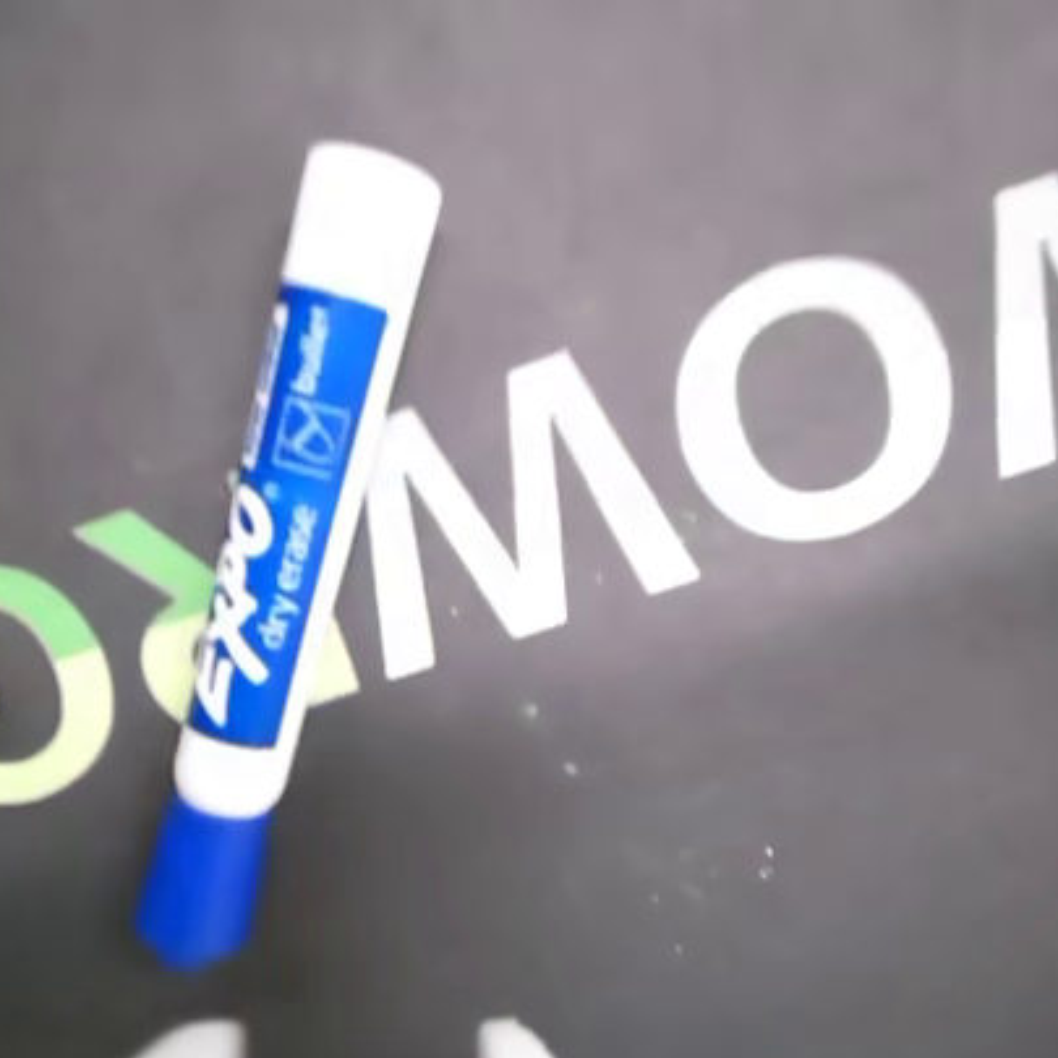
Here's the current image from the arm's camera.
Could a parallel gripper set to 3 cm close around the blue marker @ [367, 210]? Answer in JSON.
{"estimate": true}

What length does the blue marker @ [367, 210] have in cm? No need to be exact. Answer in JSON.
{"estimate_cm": 12}

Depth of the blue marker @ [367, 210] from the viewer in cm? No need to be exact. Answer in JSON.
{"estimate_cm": 12}

